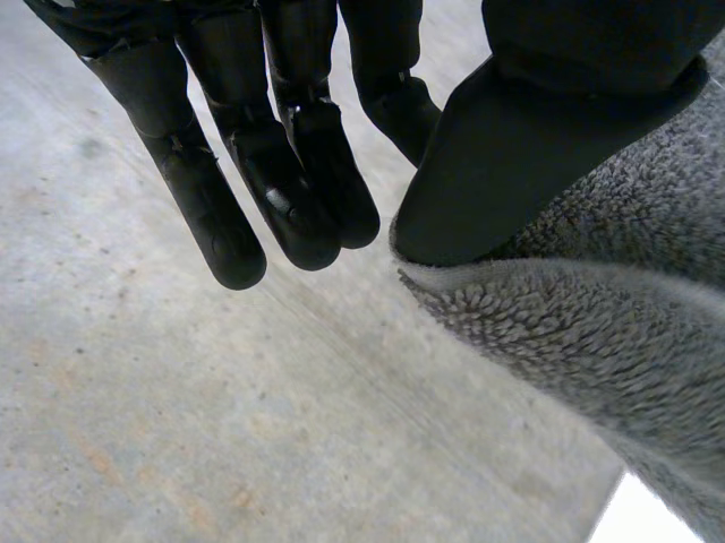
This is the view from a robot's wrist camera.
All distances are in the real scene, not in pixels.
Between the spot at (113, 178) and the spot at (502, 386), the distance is 75.5 cm.
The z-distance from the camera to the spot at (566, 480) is 65.8 cm.
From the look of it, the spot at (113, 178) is 78.5 cm from the camera.
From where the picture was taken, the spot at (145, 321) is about 69.6 cm away.
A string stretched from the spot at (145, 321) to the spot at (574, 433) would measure 69.2 cm.
